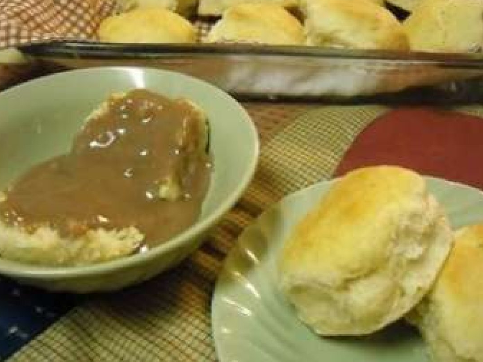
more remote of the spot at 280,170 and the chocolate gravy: the spot at 280,170
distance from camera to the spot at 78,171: 46 cm
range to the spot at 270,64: 56 cm
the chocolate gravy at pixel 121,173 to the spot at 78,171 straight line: 2 cm
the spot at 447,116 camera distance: 57 cm
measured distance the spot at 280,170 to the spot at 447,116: 11 cm
